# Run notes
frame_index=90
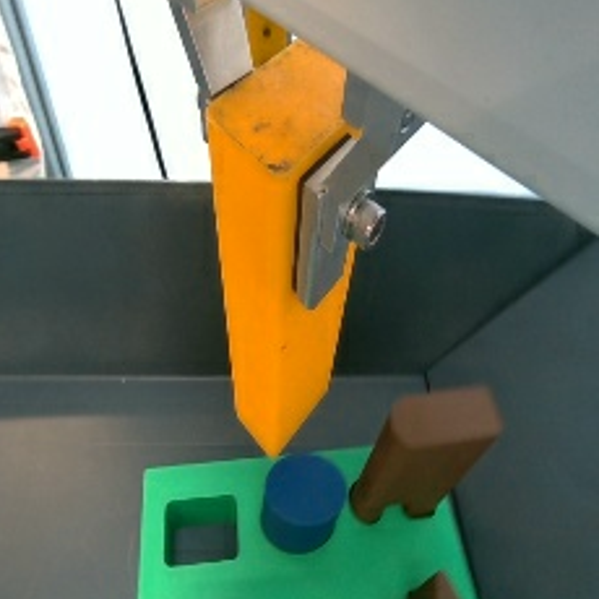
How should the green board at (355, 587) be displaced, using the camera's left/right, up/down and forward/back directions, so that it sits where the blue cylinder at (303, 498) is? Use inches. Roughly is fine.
2 inches to the left / 2 inches up / 1 inch back.
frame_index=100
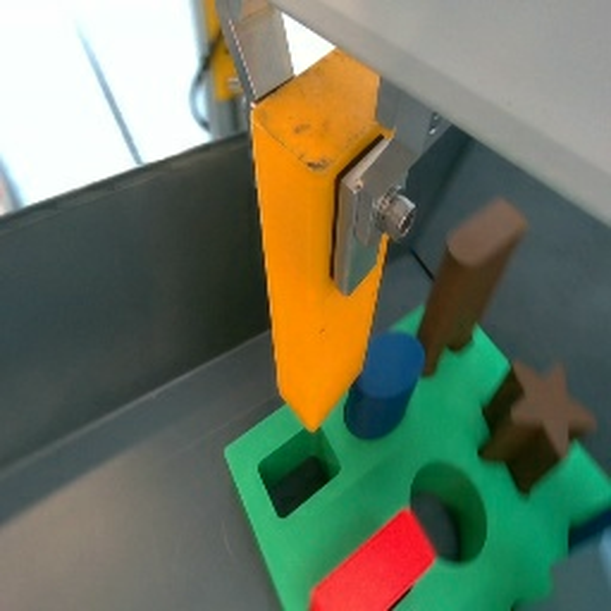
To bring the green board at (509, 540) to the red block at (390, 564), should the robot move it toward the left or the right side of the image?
Left.
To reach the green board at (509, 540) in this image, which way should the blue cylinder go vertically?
Down.
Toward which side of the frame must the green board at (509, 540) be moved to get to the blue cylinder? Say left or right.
Left.
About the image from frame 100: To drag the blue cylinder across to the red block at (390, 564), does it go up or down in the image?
Down.
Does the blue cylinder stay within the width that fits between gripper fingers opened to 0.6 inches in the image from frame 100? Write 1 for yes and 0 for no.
0
